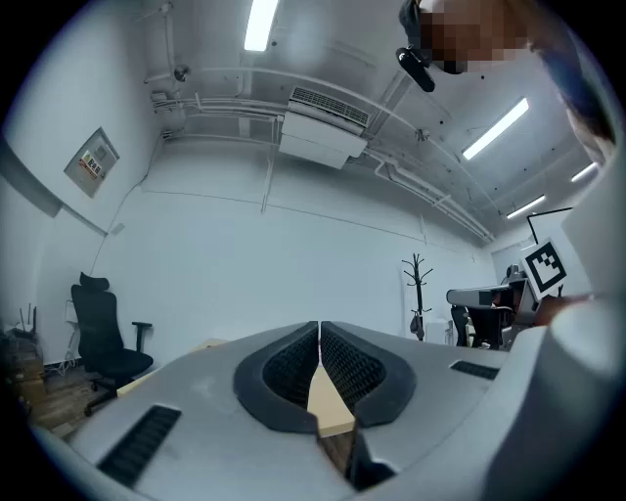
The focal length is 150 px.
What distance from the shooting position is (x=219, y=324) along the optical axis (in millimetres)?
1043

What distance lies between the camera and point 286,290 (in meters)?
1.318

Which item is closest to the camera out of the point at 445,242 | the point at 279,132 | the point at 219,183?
the point at 219,183

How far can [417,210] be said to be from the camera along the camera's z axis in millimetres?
2456

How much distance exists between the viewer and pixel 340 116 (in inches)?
48.93

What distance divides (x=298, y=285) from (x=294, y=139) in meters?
1.607

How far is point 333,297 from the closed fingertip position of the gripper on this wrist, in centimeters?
139.9

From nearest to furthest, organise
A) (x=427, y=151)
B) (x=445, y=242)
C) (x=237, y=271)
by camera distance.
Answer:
(x=237, y=271), (x=427, y=151), (x=445, y=242)

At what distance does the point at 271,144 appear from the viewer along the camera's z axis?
1647mm

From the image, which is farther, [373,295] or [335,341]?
[373,295]

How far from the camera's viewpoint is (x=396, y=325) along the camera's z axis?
61.26 inches

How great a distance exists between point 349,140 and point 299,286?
1685mm

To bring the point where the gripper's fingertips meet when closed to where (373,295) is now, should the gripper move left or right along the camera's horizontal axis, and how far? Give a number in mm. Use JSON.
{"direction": "right", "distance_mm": 637}

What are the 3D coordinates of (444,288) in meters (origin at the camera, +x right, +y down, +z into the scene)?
(2.243, 0.671, 2.069)

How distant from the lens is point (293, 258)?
1.436 meters

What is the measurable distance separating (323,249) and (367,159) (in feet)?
5.596

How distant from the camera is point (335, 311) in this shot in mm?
1392

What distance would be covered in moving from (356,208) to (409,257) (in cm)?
106.7

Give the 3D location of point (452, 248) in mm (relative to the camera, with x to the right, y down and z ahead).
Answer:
(2978, -42, 2564)

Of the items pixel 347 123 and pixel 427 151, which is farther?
pixel 427 151

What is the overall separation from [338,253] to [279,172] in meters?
1.266

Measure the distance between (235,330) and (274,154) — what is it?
2026 millimetres

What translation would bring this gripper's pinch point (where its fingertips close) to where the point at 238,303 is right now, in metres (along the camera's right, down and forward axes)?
(-0.684, 0.413, 1.040)

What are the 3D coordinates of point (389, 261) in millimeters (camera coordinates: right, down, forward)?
(960, 155, 1814)

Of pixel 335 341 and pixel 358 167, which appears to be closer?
pixel 335 341

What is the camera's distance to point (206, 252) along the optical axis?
3.901 ft

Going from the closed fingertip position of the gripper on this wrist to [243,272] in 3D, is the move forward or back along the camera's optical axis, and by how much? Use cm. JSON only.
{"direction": "forward", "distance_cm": 113.7}
